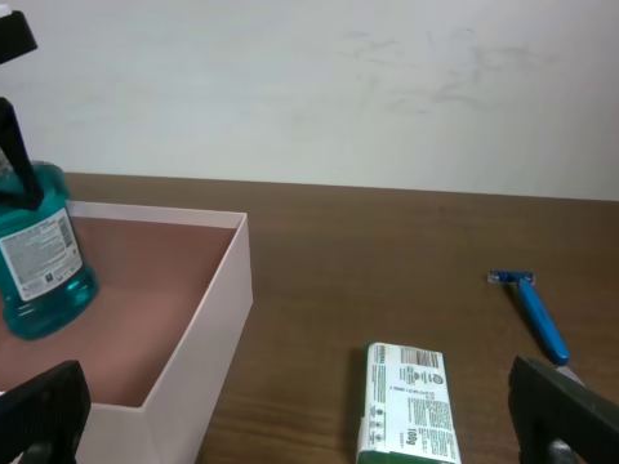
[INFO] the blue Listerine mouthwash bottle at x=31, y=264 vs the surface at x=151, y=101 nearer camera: The blue Listerine mouthwash bottle at x=31, y=264.
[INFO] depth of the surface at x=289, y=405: 292 millimeters.
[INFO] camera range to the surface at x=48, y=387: 78 millimeters.
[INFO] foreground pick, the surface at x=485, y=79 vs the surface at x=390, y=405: The surface at x=390, y=405.
